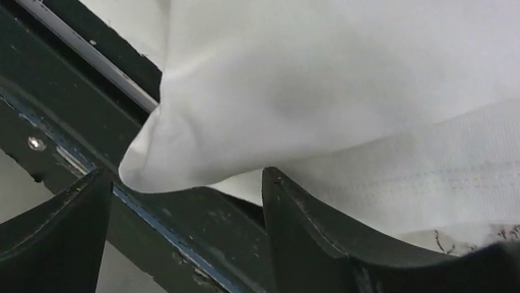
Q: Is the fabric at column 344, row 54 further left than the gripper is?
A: Nope
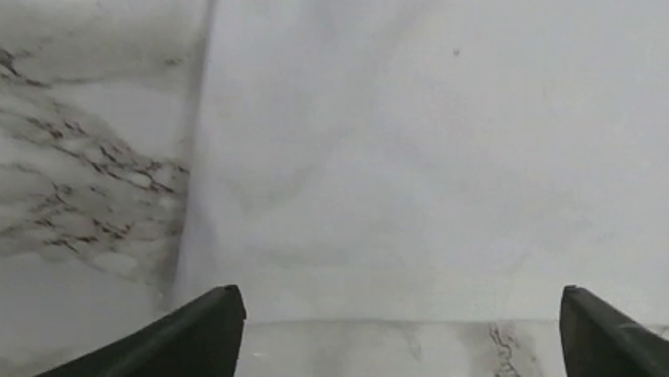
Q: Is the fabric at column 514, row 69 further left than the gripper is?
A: Nope
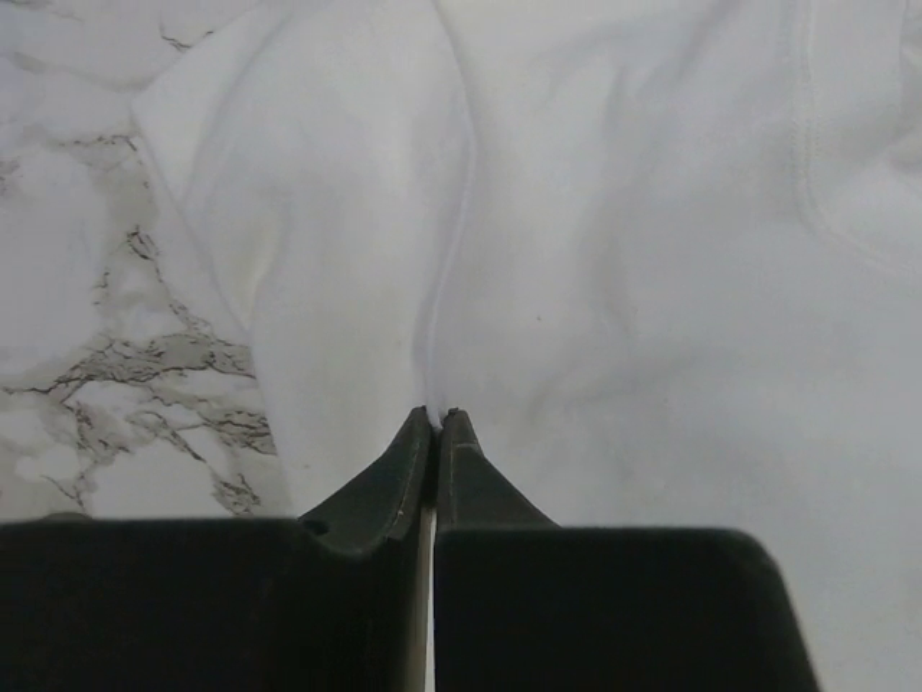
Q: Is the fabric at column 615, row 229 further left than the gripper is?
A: Nope
